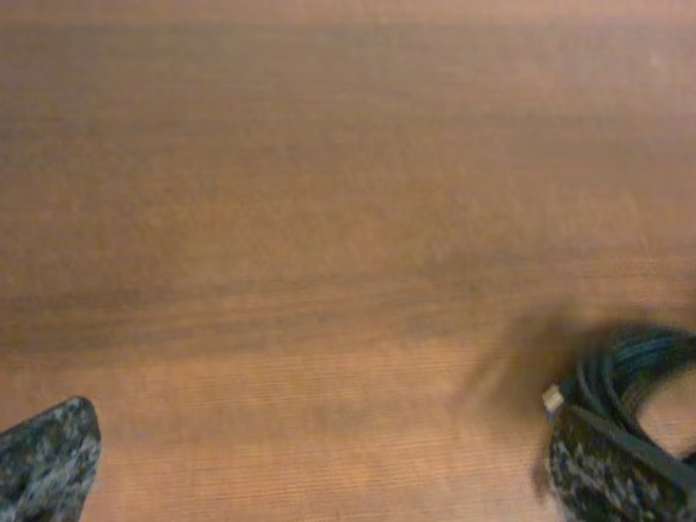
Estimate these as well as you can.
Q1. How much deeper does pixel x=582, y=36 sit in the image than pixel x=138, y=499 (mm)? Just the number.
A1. 192

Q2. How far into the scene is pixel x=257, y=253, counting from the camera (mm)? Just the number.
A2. 293

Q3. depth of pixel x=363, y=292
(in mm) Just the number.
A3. 288

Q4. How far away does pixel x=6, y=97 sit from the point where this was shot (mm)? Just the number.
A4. 330

